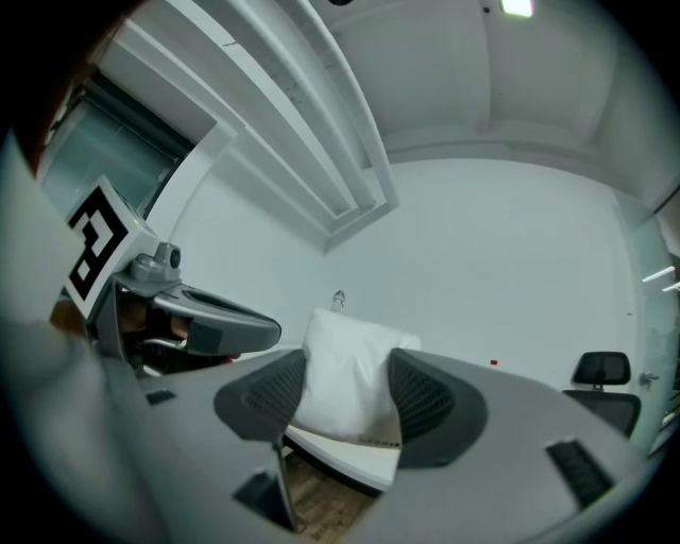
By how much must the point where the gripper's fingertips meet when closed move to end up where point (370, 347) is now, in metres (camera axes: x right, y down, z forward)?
(0.026, 0.003, 0.001)

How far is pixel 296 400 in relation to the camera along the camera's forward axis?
9.6 centimetres

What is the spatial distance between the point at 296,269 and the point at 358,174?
0.721 m

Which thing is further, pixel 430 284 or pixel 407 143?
pixel 407 143

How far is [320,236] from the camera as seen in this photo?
1199 mm

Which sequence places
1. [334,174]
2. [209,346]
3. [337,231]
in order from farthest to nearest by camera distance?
1. [337,231]
2. [334,174]
3. [209,346]

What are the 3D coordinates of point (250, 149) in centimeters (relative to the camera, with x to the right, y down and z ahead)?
(-50.7, -66.1, 68.2)

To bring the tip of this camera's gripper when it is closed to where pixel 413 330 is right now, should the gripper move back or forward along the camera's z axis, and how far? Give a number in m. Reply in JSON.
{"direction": "forward", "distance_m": 0.666}

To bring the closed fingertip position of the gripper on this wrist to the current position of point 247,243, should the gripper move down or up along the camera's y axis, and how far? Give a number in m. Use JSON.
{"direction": "up", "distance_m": 0.187}

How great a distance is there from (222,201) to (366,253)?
871 millimetres

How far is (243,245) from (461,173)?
4.843ft

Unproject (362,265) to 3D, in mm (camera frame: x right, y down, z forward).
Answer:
(130, -34, 1044)

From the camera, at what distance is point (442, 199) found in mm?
918

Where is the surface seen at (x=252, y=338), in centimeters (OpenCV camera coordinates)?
(-7.3, 5.5, 11.4)

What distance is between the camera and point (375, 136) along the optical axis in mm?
648

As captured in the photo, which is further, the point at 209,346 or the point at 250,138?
the point at 250,138

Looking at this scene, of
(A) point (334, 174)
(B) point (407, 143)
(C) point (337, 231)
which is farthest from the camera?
(B) point (407, 143)

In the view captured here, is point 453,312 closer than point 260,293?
Yes

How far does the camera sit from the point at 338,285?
3.546 ft

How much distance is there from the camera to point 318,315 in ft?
0.405

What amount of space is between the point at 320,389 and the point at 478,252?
1.001 m

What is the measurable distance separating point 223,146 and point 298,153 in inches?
18.27

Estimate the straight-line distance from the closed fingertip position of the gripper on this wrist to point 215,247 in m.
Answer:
0.768

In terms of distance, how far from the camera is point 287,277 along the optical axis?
95.2cm

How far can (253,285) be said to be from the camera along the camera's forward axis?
2.522ft

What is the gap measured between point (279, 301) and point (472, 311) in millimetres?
1049

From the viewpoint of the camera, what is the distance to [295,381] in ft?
0.312
